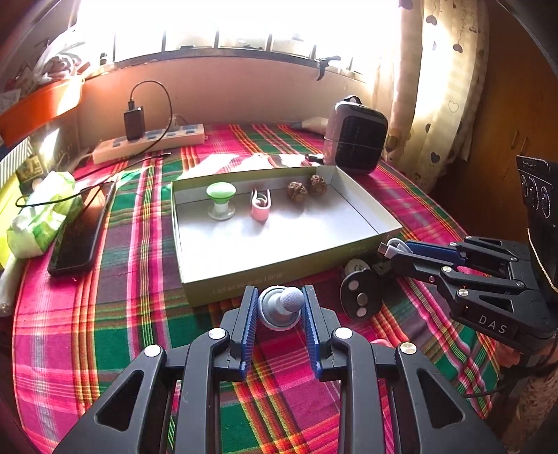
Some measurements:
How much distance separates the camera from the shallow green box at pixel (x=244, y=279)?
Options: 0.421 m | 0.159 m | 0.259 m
0.159 m

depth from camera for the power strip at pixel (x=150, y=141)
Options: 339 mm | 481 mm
339 mm

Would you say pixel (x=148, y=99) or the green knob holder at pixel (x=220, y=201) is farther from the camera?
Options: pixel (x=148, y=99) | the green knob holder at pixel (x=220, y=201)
pixel (x=148, y=99)

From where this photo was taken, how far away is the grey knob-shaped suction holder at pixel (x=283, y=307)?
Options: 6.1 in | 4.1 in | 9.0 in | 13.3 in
4.1 in

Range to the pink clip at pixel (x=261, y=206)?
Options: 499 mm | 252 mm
252 mm

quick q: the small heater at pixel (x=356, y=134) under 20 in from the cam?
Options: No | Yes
Yes

